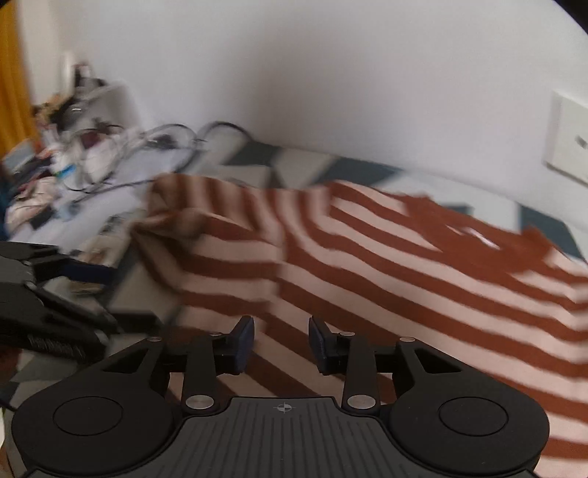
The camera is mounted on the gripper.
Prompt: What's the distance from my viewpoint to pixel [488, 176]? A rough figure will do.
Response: 270mm

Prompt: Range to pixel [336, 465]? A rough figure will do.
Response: 38mm

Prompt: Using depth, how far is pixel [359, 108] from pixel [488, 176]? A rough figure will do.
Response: 209mm

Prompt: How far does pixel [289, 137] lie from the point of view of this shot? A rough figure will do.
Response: 445mm

